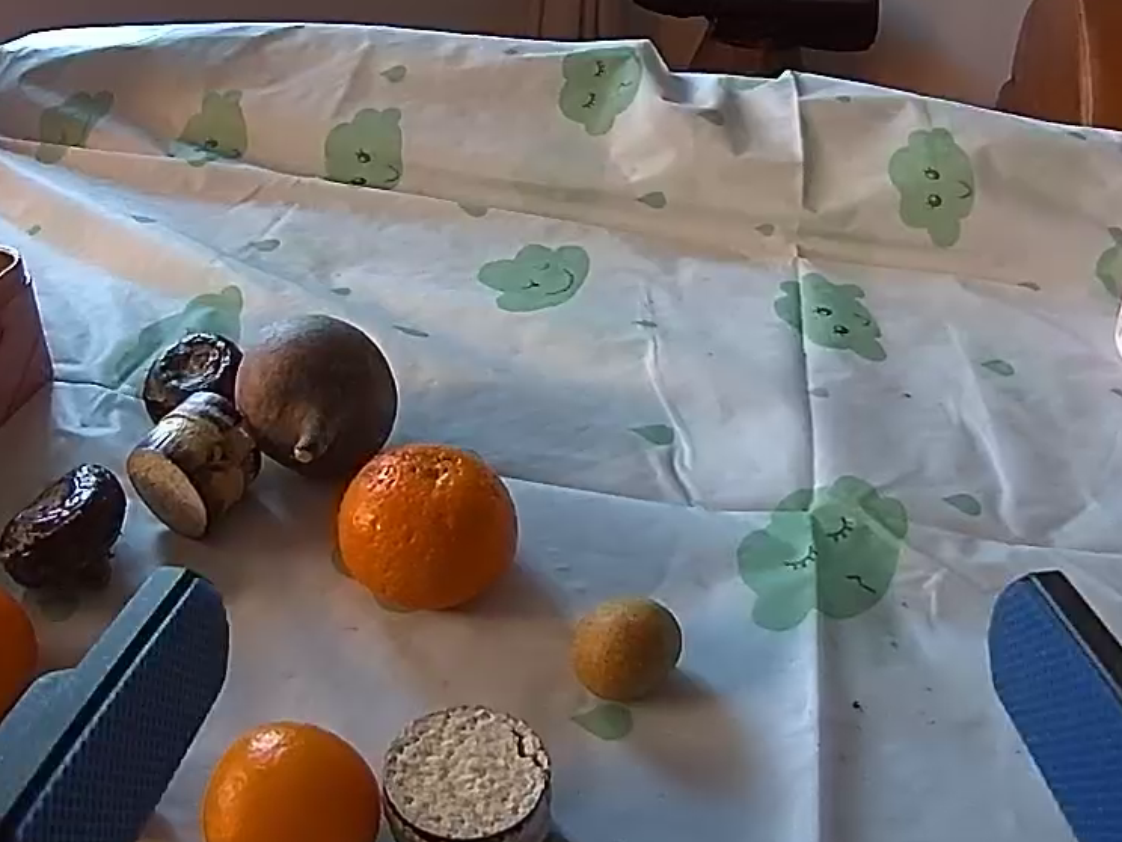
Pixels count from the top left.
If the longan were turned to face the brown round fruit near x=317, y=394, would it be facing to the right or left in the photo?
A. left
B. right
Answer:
A
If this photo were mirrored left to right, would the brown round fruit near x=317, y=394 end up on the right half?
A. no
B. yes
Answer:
B
